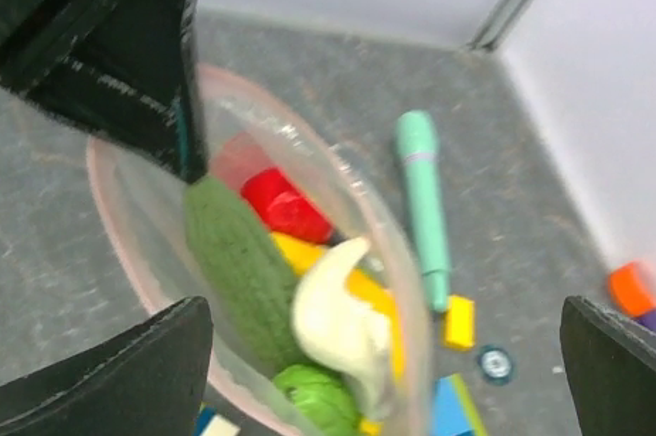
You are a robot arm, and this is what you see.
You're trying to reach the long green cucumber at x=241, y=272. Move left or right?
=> left
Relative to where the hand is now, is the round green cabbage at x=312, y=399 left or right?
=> left
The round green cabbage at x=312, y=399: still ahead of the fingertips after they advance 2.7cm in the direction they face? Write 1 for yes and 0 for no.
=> 1
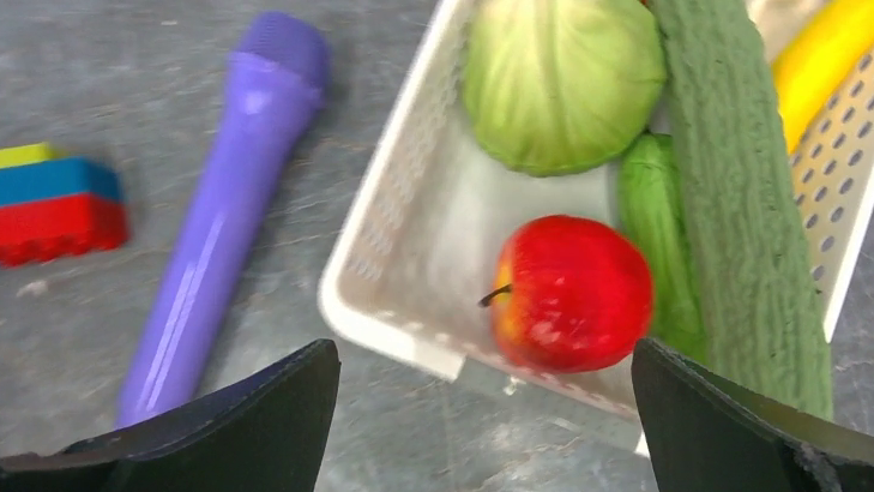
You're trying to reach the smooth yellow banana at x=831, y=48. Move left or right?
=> right
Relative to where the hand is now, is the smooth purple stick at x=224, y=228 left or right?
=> left
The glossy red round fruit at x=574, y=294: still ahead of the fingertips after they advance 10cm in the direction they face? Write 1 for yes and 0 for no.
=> 0
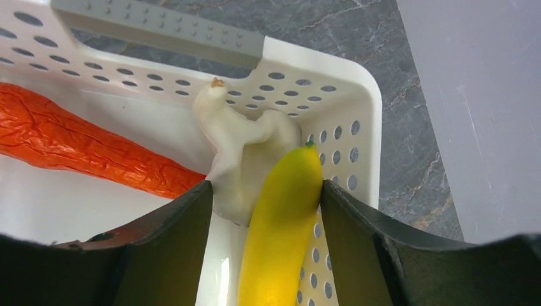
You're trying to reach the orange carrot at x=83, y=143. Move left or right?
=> left
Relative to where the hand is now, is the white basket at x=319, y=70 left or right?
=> right
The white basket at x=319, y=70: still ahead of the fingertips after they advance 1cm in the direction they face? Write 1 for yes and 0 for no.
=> 1
